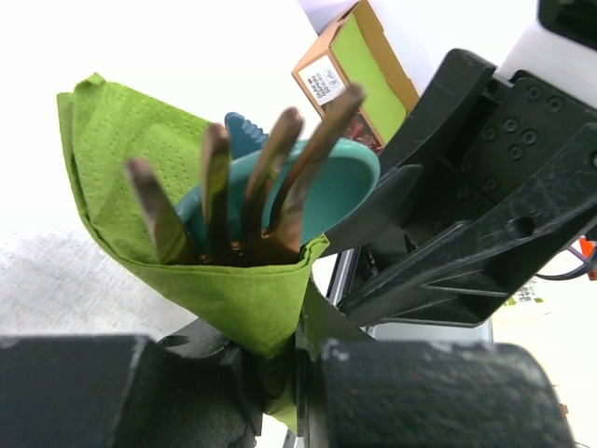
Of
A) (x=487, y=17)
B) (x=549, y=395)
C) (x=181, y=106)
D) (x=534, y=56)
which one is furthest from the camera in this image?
(x=487, y=17)

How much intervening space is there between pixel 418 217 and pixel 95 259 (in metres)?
0.20

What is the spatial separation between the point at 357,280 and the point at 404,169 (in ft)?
0.98

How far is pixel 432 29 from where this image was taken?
0.56 metres

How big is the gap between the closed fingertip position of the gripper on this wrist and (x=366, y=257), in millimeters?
343

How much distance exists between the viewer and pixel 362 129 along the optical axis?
481mm

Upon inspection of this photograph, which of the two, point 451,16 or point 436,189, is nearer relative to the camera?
point 436,189

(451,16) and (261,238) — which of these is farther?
(451,16)

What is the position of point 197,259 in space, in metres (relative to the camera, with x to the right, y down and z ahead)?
(-0.020, 0.006, 0.073)

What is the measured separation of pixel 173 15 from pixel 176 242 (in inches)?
13.63

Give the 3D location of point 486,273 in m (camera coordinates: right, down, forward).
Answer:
(0.088, 0.021, 0.168)

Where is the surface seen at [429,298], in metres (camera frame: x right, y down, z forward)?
(0.061, 0.032, 0.169)

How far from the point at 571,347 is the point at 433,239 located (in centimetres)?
232.9

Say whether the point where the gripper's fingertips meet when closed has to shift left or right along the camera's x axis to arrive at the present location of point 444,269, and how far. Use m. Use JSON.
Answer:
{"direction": "right", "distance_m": 0.064}

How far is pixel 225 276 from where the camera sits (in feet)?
0.21

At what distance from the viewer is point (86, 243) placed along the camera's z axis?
0.763ft

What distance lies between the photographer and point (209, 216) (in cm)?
6.9

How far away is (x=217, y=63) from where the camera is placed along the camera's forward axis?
36.6cm

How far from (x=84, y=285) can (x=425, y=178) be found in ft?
0.69

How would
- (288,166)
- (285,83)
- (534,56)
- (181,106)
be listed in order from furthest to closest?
(285,83)
(181,106)
(534,56)
(288,166)

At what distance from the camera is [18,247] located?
20.5 cm

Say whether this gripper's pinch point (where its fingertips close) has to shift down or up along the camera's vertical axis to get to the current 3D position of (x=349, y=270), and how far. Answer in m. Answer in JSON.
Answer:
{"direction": "down", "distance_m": 0.034}

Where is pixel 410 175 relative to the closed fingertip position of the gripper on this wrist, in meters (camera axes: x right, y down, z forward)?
(0.060, -0.042, 0.027)

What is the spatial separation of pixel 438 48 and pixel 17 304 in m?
0.63

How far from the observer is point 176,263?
6.9 cm

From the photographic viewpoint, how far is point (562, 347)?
1927 millimetres

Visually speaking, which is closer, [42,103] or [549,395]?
[549,395]
